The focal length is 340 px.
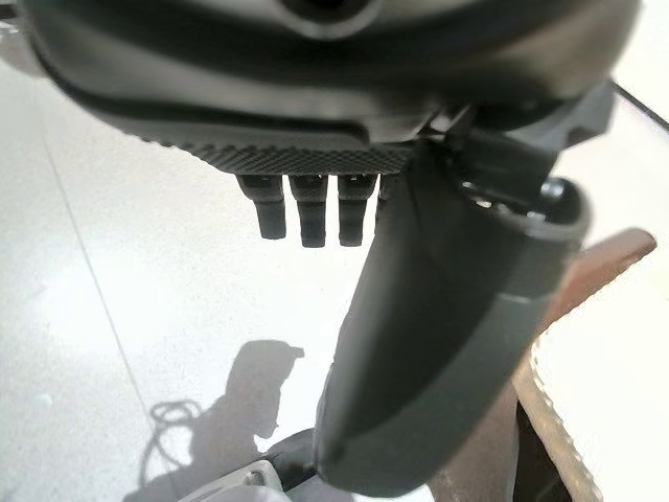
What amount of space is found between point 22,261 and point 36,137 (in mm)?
288

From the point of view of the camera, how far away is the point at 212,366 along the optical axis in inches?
22.88

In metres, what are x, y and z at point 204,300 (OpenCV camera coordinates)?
(-0.256, 0.099, 0.631)

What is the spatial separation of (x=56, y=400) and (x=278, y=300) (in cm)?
35.4

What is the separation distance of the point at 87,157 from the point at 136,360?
17.46 inches

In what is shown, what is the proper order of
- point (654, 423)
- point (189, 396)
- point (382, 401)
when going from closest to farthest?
point (382, 401), point (654, 423), point (189, 396)

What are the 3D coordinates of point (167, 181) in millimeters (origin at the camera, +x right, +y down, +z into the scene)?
(-370, -139, 722)

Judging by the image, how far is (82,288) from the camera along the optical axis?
0.578m

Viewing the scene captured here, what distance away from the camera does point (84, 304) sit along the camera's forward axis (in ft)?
1.851

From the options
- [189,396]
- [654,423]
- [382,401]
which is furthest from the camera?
[189,396]

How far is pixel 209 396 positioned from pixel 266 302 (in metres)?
0.183

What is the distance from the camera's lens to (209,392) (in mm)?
559

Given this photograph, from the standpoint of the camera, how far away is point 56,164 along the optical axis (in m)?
0.679

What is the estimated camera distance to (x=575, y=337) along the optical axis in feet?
1.185

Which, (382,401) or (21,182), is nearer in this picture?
(382,401)

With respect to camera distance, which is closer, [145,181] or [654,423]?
[654,423]

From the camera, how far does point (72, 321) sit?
0.547 meters

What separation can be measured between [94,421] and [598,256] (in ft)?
2.299

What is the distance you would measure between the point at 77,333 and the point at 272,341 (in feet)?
1.000

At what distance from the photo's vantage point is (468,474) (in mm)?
574

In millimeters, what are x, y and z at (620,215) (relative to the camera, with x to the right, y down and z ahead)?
(815, -92, 996)

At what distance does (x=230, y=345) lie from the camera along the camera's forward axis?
1.990 ft
